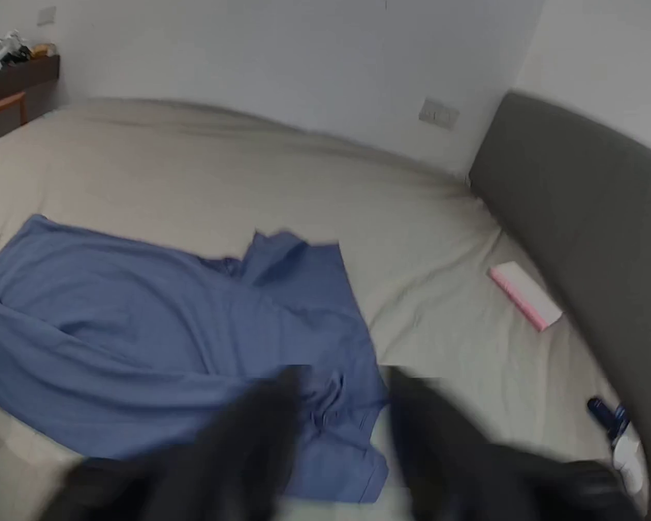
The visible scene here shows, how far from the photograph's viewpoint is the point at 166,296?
0.391m

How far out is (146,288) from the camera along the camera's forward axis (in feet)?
1.286

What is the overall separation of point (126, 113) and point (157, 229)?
32.58 inches

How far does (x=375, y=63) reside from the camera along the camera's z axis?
1005 millimetres

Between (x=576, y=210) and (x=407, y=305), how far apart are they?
1.969 ft

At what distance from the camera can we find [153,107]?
1006 mm

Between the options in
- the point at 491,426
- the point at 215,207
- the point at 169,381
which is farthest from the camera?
the point at 215,207

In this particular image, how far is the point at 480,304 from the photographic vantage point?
1.832ft

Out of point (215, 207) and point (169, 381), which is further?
point (215, 207)

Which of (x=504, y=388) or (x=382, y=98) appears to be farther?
(x=382, y=98)

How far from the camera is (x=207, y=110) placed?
1.075 m

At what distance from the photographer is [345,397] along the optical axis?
345 mm

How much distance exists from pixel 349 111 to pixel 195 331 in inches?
43.34

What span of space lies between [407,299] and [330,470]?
1.069ft

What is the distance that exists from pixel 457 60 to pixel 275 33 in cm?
76.7

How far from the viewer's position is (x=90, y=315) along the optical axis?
323mm

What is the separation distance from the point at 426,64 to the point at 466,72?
18.6 centimetres

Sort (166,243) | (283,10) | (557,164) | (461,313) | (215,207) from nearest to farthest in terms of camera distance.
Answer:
(166,243)
(461,313)
(215,207)
(557,164)
(283,10)

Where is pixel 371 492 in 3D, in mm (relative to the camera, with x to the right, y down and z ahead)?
(46, 259, 257)

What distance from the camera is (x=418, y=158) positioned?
4.128 ft

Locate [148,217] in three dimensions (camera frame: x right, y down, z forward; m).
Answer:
(-0.349, -0.080, 0.508)

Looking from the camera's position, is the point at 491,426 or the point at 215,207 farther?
the point at 215,207

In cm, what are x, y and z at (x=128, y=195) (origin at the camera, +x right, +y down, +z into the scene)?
(-43.4, -13.6, 54.2)
